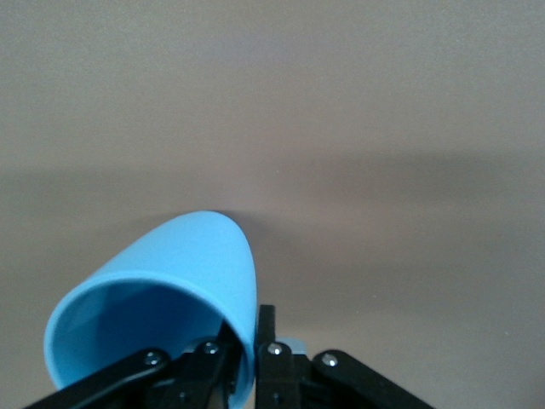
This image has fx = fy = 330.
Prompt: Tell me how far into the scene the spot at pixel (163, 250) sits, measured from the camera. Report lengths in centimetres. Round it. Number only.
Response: 14

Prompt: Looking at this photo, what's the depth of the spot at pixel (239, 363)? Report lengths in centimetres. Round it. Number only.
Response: 13

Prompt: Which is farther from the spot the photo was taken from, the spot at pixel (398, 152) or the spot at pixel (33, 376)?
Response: spot at pixel (33, 376)

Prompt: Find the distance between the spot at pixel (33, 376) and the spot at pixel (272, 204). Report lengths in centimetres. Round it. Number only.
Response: 23

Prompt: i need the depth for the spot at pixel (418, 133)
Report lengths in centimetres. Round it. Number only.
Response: 19

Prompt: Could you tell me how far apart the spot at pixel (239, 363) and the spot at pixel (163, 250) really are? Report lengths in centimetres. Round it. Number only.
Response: 5

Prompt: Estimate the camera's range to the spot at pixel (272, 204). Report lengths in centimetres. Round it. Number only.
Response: 21

